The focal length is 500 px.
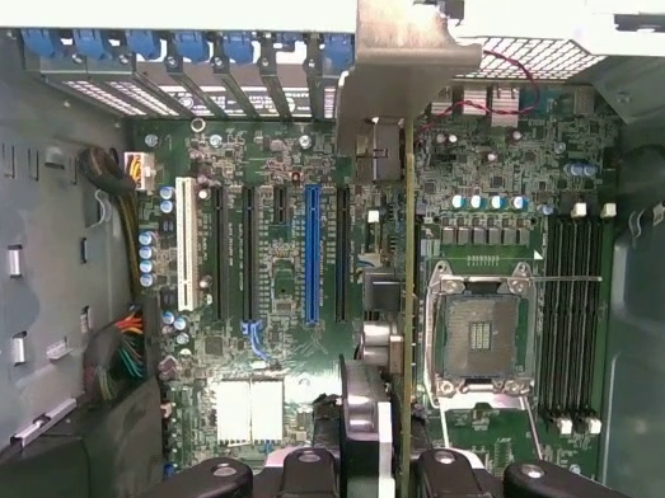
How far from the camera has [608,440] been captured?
339 mm

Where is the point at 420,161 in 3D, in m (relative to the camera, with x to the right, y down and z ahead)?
(0.058, -0.057, 0.331)

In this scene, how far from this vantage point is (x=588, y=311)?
0.34 metres

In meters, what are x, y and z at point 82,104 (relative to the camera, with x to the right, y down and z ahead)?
(-0.134, -0.077, 0.271)

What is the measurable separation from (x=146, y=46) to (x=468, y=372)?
0.893 ft

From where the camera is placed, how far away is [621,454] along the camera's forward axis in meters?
0.32

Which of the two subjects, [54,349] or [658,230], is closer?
[54,349]

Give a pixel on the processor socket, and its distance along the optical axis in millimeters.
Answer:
[487,332], 339 millimeters

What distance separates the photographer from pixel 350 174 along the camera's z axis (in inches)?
13.07

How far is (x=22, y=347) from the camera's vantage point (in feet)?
0.71

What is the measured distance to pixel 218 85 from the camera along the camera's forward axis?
24.7 centimetres

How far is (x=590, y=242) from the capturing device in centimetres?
33.5

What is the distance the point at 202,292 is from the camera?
13.13 inches

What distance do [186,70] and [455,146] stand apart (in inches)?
7.11

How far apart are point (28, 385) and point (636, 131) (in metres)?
0.37

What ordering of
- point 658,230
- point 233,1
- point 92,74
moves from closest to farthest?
point 233,1, point 92,74, point 658,230

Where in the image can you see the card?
[410, 337]

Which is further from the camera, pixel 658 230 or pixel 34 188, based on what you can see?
pixel 658 230

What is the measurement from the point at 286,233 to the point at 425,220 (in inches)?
3.64
